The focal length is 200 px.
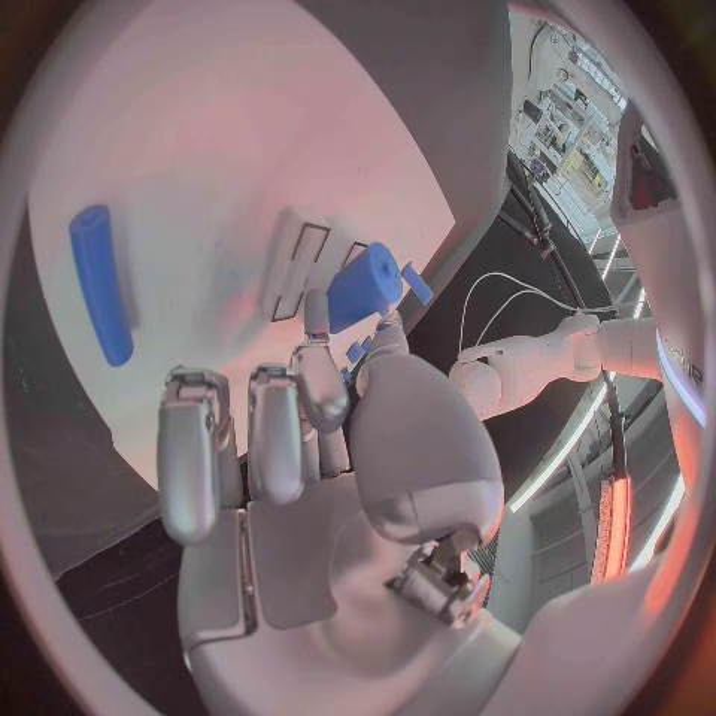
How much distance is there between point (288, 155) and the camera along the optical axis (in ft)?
0.221

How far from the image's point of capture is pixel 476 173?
0.194 m

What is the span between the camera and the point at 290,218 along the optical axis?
89 millimetres

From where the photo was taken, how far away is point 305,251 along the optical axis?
0.324 ft

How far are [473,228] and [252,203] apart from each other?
480 millimetres

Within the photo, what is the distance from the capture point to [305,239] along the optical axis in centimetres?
9.3

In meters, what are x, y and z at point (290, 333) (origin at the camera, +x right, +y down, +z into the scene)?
(-0.051, -0.016, 0.164)

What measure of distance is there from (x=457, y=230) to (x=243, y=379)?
1.181 feet

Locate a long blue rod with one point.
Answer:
[102,281]

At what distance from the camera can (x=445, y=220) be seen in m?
0.228

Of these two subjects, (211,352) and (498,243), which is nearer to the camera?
(211,352)

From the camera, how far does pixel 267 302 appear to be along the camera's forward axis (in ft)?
0.372

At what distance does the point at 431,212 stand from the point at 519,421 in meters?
1.114

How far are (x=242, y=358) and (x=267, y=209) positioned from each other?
0.093 m

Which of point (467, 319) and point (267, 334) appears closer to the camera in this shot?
point (267, 334)

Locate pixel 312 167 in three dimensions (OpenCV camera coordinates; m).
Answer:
(-0.018, -0.072, 0.079)

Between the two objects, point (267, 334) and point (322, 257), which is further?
point (267, 334)

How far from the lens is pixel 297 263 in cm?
10.1
